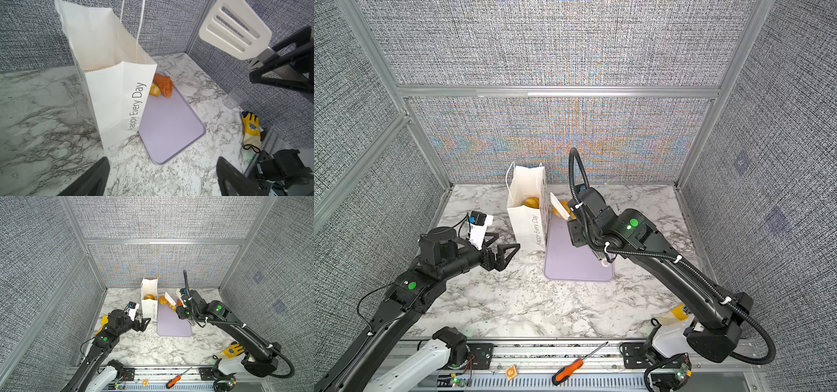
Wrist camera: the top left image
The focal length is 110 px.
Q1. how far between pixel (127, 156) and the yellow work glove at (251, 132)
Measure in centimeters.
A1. about 55.9 centimeters

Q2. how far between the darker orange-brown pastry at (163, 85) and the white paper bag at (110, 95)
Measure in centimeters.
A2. about 34.3 centimeters

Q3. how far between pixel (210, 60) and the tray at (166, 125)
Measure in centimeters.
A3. about 60.9 centimeters

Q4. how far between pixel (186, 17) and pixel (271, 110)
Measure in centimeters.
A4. about 70.9 centimeters

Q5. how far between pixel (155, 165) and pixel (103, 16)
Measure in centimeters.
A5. about 40.5 centimeters

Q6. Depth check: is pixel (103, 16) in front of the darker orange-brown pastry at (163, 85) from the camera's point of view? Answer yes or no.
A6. yes

